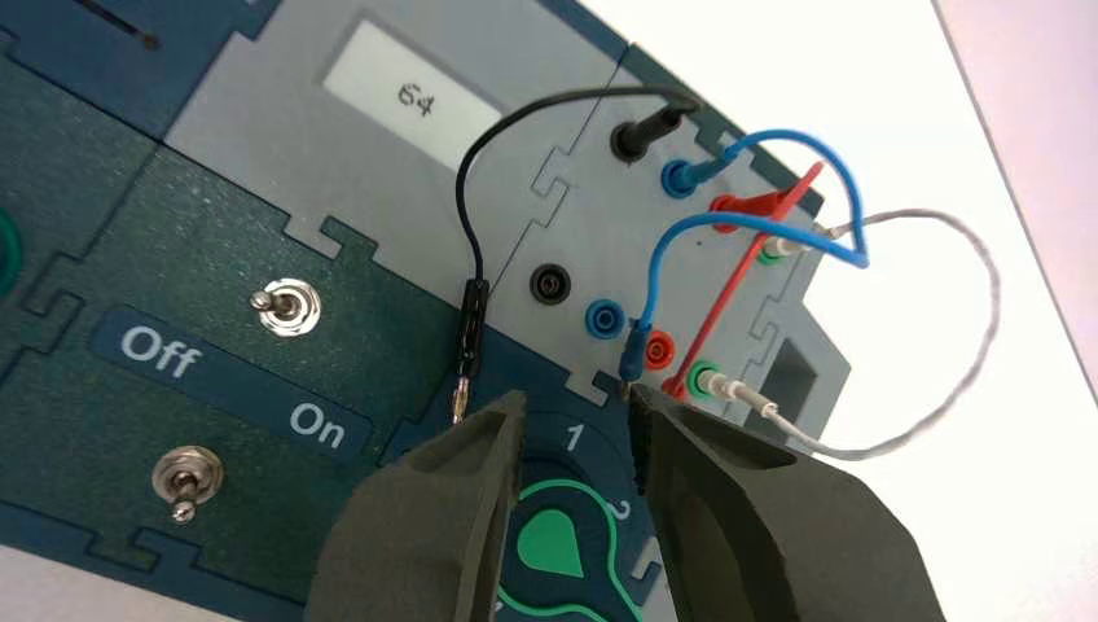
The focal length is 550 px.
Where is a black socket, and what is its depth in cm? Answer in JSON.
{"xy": [550, 281], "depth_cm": 18.4}
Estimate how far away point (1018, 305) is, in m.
0.363
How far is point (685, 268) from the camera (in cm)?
20.1
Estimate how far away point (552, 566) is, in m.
0.167
